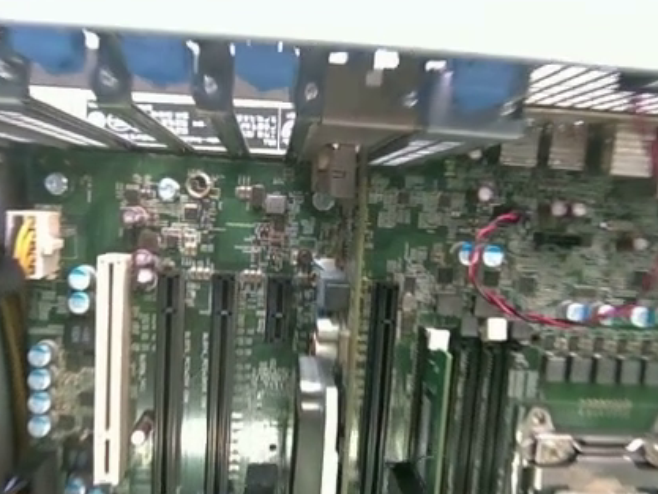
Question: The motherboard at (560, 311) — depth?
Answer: 9.8 inches.

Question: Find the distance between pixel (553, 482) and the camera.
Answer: 9.8 inches.

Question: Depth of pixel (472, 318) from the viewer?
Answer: 9.1 inches.

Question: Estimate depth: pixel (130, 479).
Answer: 9.3 inches.

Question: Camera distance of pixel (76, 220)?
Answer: 9.2 inches.

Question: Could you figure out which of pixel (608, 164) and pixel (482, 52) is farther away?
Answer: Pixel (608, 164).

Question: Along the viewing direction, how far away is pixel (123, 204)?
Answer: 9.2 inches.

